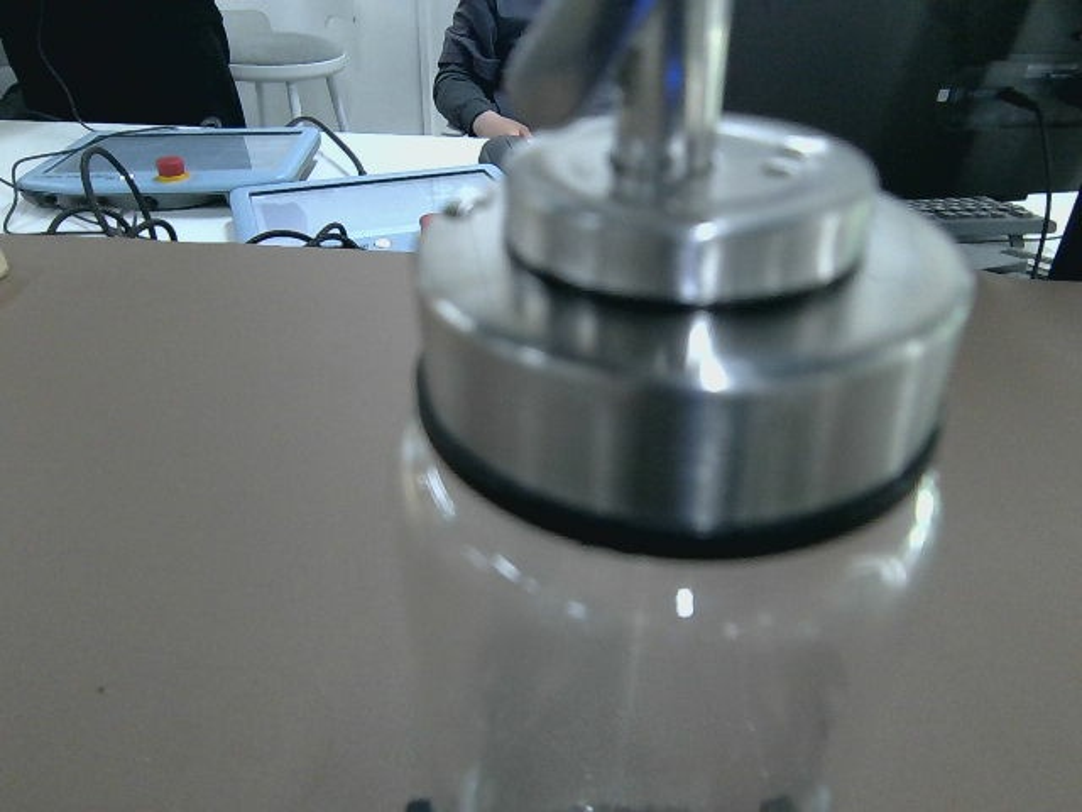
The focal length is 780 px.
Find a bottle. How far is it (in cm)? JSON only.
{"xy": [666, 482], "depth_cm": 28.7}
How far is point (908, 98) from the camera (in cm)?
50.9
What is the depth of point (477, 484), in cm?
31.1
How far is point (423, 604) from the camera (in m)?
0.26
